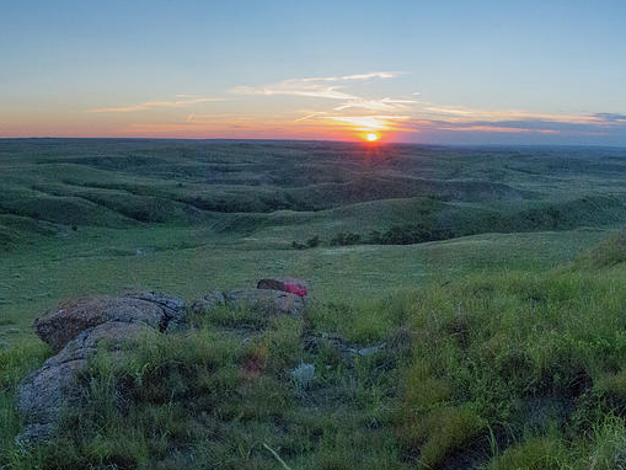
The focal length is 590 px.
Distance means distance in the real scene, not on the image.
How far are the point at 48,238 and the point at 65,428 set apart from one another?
5153 cm

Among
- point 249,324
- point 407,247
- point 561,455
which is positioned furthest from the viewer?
point 407,247

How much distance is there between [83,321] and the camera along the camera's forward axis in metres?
8.51

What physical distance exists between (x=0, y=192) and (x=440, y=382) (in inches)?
2994

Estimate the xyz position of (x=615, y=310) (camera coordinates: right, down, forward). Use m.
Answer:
(3.76, 0.94, 7.38)

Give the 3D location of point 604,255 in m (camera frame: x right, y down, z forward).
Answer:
(7.15, 0.50, 14.55)

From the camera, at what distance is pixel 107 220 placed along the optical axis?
210ft

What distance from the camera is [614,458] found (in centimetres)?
385

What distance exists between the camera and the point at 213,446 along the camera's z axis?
5378 mm

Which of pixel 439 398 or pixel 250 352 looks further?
pixel 250 352

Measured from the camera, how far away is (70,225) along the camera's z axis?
59712 mm

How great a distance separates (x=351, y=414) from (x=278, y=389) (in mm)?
957

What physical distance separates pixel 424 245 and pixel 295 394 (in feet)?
105

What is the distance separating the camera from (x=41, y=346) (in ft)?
29.3

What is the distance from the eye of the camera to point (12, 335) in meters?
18.5

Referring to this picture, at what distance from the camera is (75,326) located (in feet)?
27.9

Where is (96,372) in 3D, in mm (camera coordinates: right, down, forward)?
(-2358, 1493, 6385)

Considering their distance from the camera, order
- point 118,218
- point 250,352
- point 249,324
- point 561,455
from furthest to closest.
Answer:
point 118,218, point 249,324, point 250,352, point 561,455

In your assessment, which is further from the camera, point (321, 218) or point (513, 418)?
point (321, 218)

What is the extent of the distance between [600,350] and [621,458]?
2.45 m

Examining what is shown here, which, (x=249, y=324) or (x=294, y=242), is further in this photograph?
(x=294, y=242)

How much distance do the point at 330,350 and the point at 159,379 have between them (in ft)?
7.45

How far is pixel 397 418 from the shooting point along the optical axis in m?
5.62
